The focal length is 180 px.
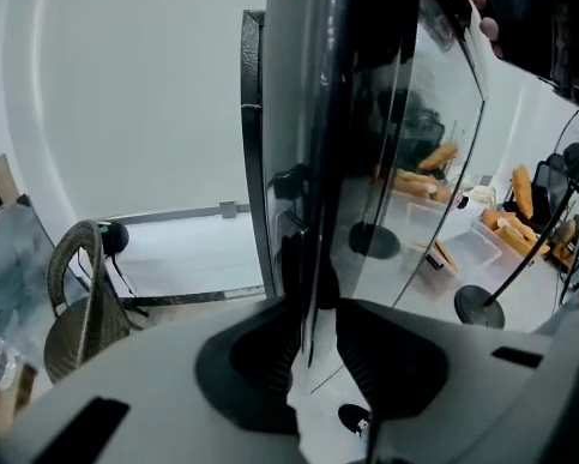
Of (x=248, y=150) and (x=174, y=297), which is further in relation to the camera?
(x=174, y=297)

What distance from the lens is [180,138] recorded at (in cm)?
64.6

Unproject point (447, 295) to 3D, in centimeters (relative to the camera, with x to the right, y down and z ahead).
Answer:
(98.7, 44.2, 87.3)

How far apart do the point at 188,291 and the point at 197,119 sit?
803mm

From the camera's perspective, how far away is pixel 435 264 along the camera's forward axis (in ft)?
2.756

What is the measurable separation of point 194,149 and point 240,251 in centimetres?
47.5

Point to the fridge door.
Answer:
[317, 125]

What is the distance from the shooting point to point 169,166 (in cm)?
71.2

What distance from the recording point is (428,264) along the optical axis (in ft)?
2.967

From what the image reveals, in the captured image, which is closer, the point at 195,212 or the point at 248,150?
the point at 248,150

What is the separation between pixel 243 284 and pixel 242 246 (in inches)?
8.91

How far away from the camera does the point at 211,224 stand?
889mm

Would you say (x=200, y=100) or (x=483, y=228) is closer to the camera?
(x=200, y=100)

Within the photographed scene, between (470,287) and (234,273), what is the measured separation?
1465 mm

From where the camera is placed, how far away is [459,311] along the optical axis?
0.766 metres

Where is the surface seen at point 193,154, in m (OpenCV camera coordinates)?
(-0.418, -0.320, 0.702)

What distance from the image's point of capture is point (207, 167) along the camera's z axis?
75.6 centimetres

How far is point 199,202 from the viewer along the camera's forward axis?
0.861 metres
